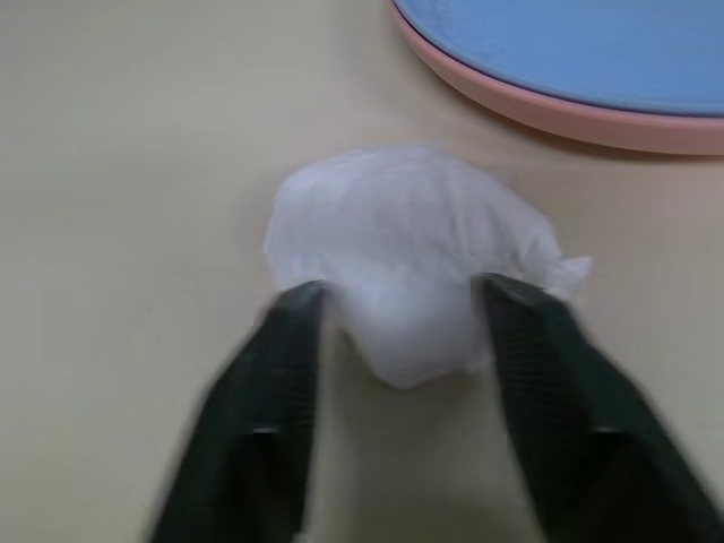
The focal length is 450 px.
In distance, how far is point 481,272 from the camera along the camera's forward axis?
0.094 metres

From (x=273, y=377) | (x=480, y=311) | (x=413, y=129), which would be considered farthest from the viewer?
(x=413, y=129)

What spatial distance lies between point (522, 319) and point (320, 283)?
0.135 ft

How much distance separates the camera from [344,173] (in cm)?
10.9

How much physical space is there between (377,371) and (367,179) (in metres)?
0.045

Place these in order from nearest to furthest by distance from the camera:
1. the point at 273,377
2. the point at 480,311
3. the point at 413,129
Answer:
the point at 273,377 → the point at 480,311 → the point at 413,129

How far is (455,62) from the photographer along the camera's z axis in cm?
12.9

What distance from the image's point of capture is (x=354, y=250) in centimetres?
10.0

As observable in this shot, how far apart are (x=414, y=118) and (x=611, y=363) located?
109 mm

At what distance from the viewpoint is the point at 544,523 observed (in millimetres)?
71

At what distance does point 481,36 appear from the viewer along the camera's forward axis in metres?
0.140

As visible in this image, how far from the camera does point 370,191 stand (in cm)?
10.3

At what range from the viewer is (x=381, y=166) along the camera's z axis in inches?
4.26

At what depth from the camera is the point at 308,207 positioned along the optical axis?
0.108m

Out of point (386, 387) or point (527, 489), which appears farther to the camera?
point (386, 387)

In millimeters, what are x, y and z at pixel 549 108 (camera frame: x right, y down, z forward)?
(50, -41, 114)

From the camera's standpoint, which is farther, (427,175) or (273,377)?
(427,175)

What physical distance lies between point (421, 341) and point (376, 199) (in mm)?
33

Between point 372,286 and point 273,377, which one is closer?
point 273,377

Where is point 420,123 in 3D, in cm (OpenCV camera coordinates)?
(2.2, -4.9, 15.0)

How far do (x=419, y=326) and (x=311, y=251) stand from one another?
0.100 feet

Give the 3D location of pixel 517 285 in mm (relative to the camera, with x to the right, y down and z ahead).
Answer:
(30, 3, 83)
